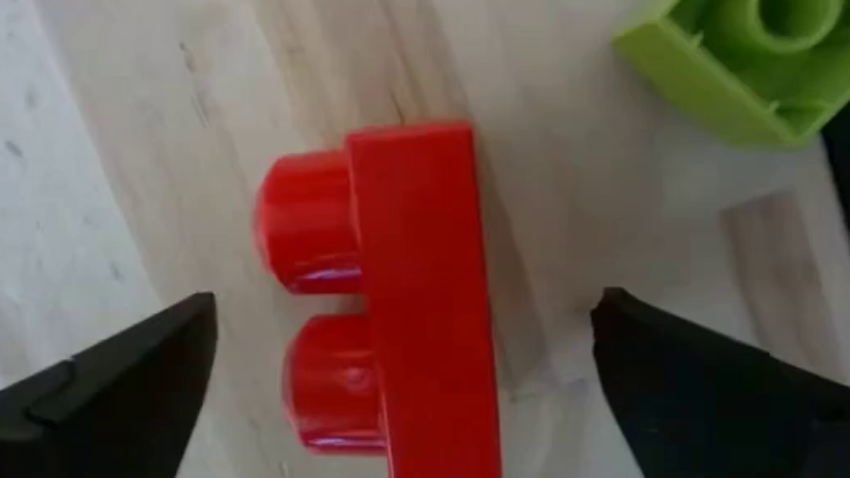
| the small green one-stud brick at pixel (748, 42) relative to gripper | Right: 5.4 centimeters, then up: 5.3 centimeters, then back: 0.6 centimeters. |
